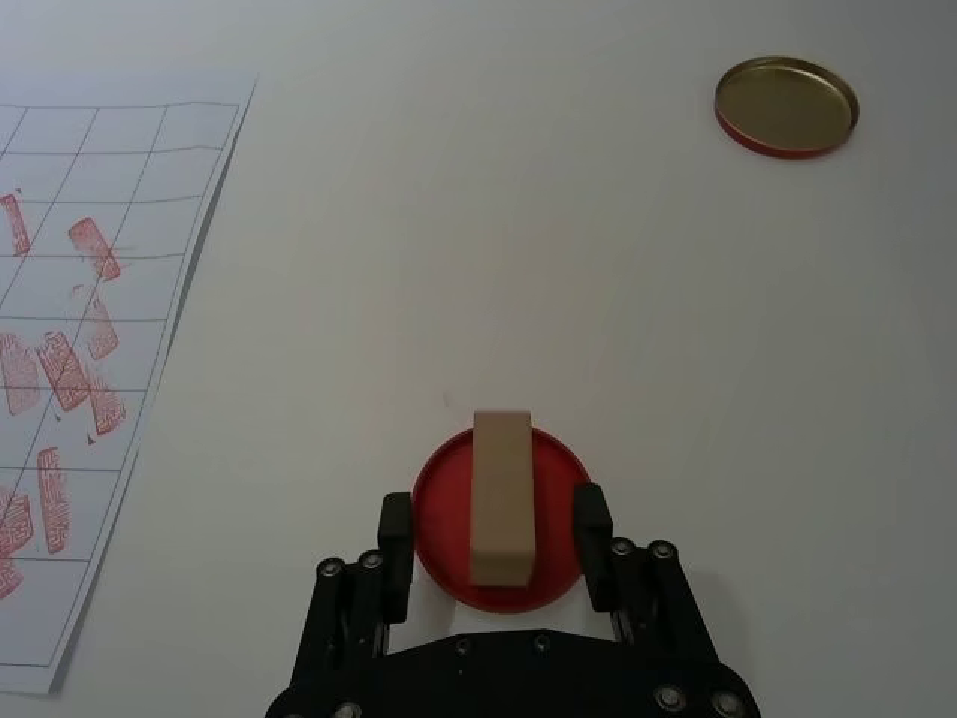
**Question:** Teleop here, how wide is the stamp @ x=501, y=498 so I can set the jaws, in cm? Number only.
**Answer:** 1.8

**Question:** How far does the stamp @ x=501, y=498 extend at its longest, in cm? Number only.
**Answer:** 5.1

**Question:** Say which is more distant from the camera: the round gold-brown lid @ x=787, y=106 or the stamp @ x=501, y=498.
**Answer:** round gold-brown lid

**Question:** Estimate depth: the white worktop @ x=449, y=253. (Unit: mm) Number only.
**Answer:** 248

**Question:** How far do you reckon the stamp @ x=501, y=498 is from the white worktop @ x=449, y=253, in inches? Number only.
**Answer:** 4.7

